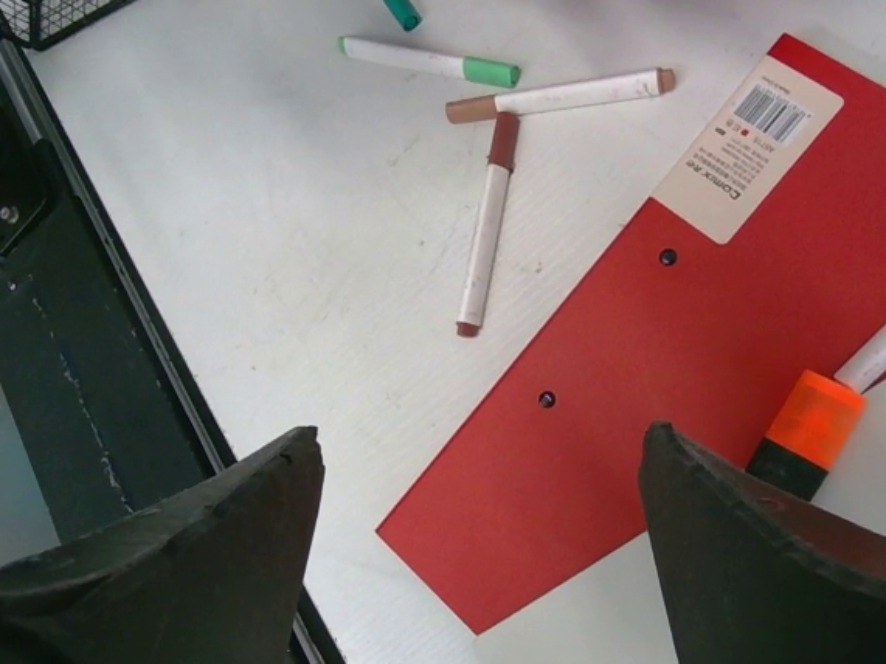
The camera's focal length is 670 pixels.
From the hand's current position, the red folder at (756, 264) is to the right.
The red folder at (756, 264) lies ahead of the gripper tips, along the gripper axis, by 137 mm.
